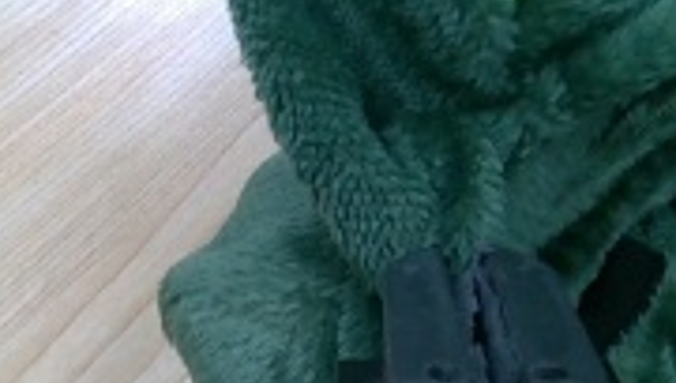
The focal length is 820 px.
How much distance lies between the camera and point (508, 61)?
4.98 inches

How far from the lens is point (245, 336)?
0.116m

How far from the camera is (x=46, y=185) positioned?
0.205 m

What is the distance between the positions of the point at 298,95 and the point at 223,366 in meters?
0.041

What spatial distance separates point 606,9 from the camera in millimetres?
125

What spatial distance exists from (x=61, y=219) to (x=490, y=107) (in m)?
0.122

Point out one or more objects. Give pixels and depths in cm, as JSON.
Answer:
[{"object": "fleece", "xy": [411, 65], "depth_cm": 11.2}]

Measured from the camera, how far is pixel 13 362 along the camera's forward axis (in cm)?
17.8

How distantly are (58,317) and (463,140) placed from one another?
11.1cm

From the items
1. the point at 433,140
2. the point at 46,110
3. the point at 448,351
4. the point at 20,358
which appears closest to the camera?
the point at 448,351

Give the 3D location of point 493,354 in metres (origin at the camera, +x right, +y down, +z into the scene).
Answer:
(0.017, 0.018, 0.087)

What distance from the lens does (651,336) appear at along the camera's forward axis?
131 mm

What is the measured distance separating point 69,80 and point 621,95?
0.151 meters

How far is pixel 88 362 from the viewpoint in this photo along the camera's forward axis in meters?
0.176

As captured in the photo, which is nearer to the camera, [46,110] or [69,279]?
[69,279]

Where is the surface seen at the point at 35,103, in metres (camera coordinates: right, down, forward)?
(-0.079, -0.023, 0.221)

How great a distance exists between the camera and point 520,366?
0.077 m
